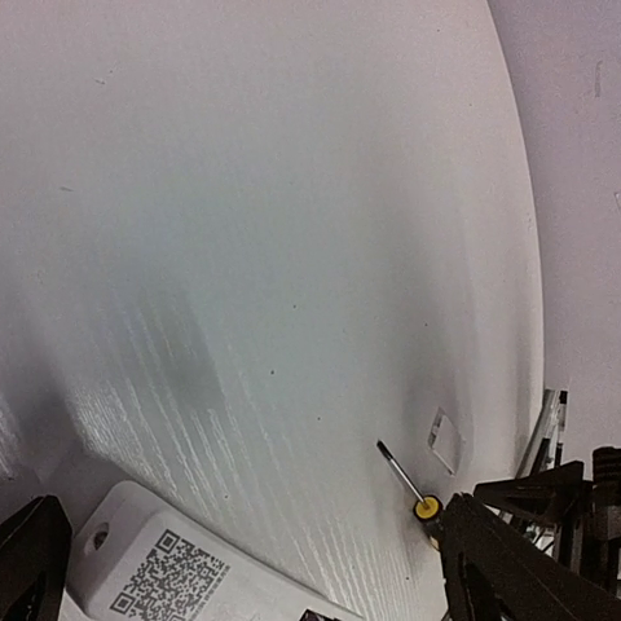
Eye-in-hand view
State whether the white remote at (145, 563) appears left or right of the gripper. left
